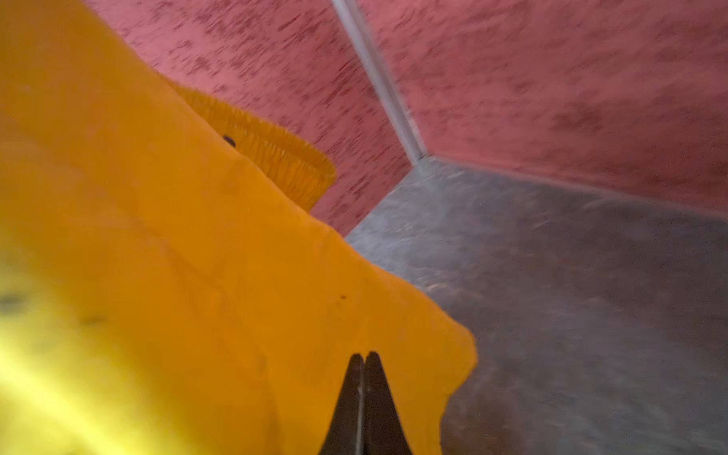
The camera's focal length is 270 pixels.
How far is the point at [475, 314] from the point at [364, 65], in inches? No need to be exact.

About 23 in

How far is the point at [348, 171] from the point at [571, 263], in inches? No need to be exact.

About 21 in

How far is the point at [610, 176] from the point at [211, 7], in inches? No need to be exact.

About 30 in

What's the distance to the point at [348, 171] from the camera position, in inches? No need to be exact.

About 29 in

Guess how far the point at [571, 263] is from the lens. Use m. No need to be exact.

About 0.39 m

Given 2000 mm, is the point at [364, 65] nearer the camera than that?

Yes

